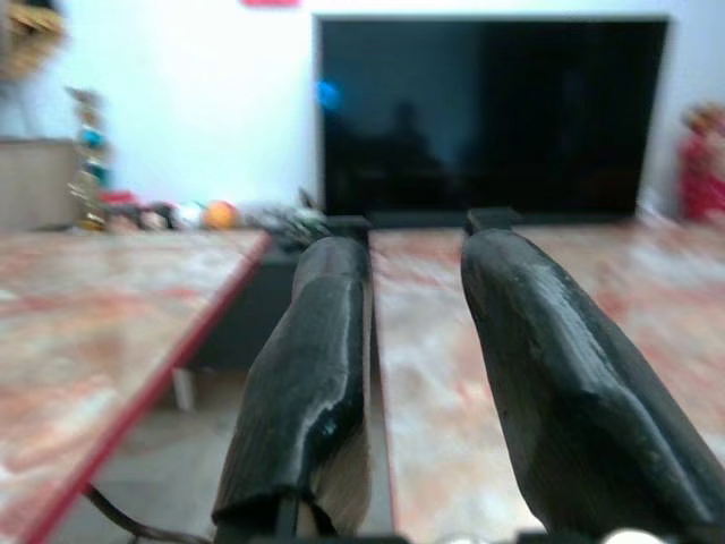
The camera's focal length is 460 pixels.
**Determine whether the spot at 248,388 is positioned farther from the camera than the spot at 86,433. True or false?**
false

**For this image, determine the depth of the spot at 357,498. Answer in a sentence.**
Seen from the camera, the spot at 357,498 lies at a depth of 6.8 centimeters.

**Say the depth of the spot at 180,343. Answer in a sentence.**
The spot at 180,343 sits 51.8 centimeters from the camera.

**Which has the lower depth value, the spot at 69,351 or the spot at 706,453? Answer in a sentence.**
Weighing the spot at 69,351 against the spot at 706,453 for camera distance, the nearer is the spot at 706,453.

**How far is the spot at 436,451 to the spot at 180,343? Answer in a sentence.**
Measured point to point, the spot at 436,451 and the spot at 180,343 are 31.9 centimeters apart.

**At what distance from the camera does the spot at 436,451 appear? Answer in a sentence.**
Along the camera's viewing axis, the spot at 436,451 is 33.9 centimeters out.

